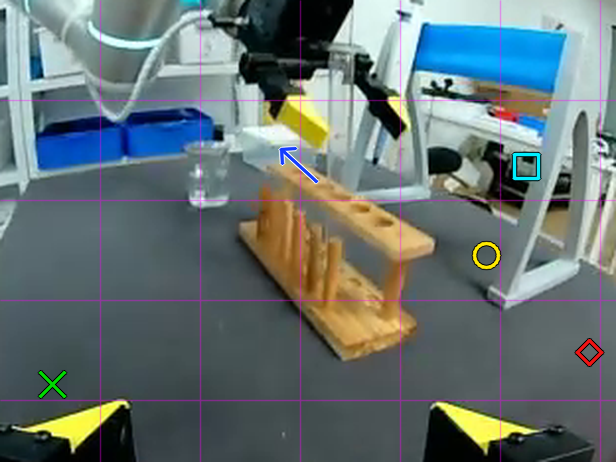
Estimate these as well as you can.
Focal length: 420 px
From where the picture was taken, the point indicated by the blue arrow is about 726 mm away.
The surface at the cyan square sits 3089 mm from the camera.
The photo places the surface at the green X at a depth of 235 mm.
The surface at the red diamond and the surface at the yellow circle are 190 mm apart.
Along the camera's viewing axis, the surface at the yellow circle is 466 mm out.
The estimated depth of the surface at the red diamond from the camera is 295 mm.
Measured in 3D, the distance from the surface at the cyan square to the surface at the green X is 3535 mm.
